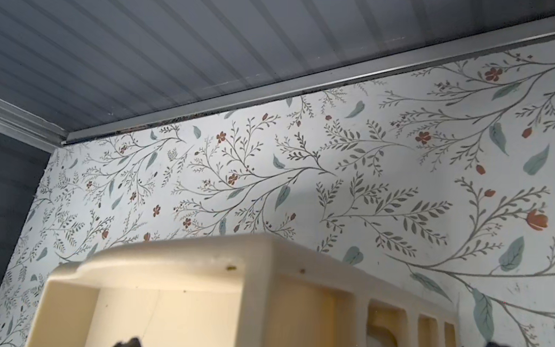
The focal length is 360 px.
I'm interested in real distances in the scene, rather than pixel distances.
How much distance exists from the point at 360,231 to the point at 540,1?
0.969 ft

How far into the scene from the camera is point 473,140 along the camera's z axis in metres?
0.34

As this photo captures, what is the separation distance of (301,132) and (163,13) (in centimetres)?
23.0

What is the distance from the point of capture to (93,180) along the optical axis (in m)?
0.71

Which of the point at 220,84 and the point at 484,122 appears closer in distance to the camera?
the point at 484,122

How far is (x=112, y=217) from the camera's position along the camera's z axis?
637 millimetres

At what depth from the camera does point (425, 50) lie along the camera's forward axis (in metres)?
0.42

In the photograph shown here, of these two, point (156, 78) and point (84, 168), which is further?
point (84, 168)

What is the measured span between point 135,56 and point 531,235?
56.6cm

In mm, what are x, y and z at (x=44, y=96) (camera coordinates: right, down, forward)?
(-448, -142, 750)

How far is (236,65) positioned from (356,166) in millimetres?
254

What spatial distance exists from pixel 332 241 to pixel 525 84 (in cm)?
24.5

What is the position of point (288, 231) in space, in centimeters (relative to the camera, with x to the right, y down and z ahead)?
(1.5, 6.4, 42.9)

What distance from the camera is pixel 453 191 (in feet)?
1.09

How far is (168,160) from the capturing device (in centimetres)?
60.5

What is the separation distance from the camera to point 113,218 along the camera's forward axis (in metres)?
0.64

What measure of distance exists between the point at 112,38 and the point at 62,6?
0.216ft

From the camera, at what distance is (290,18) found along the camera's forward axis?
44.1 cm

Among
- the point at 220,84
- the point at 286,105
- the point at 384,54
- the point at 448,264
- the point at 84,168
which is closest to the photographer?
the point at 448,264

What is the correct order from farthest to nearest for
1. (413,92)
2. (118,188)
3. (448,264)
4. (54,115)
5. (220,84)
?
(54,115), (118,188), (220,84), (413,92), (448,264)

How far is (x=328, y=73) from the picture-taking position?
0.48 metres

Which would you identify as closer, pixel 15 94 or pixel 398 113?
pixel 398 113

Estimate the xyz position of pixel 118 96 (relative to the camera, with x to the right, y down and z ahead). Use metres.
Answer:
(-0.290, -0.135, 0.701)
